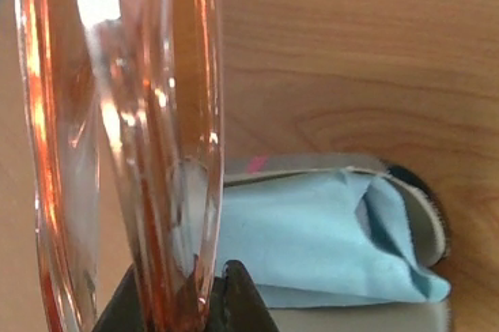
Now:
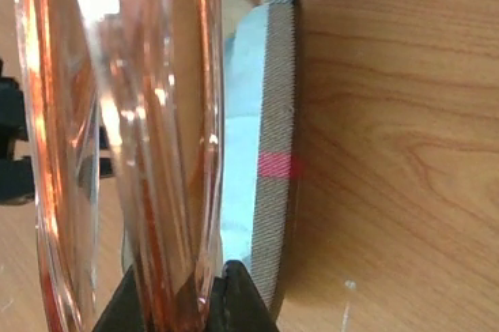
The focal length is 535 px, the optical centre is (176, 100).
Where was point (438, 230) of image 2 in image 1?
out of view
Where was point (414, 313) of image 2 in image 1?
out of view
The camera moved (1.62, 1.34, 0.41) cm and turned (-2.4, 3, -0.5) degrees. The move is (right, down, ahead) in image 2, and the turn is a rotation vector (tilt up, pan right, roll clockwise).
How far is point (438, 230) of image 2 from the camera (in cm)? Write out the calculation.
Match in image 1: out of view, so can't triangulate
Depth by eye: about 20.1 cm
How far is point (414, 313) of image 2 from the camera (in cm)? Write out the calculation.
Match in image 1: out of view, so can't triangulate
Depth by eye: about 20.2 cm
